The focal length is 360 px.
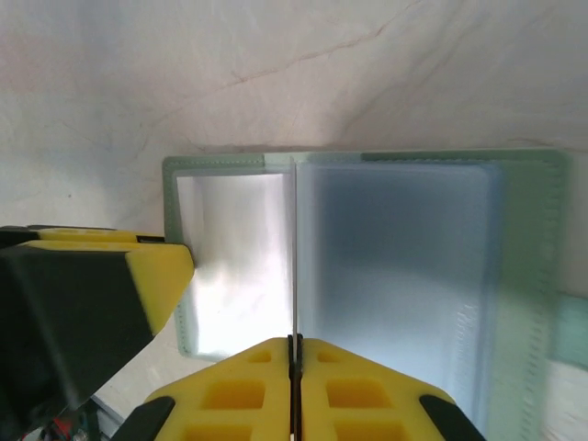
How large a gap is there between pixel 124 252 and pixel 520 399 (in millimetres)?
146

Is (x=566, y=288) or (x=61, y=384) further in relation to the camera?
(x=61, y=384)

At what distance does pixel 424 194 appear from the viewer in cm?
11.9

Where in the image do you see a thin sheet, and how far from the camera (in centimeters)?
[294, 256], 14.9 centimeters

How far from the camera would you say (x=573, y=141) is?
0.094m

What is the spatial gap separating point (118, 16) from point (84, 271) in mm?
140

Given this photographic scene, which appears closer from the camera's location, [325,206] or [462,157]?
[462,157]

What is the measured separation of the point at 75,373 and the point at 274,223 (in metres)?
0.091

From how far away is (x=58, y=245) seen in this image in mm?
136

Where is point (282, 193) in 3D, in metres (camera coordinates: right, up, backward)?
(-0.003, 0.012, -0.148)

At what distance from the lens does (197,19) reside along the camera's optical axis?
0.157 meters

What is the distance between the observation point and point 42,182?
0.282m

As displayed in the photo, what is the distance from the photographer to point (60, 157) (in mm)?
257

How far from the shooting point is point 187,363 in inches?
8.76

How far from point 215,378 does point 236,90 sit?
0.396 ft

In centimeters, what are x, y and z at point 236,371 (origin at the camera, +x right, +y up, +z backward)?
(-1.1, -3.0, -7.2)

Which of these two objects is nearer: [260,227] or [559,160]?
[559,160]

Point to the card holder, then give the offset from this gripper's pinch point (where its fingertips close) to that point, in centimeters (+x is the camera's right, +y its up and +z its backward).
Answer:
(528, 276), offset (7.0, 1.9, -1.4)

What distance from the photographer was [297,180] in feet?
0.470
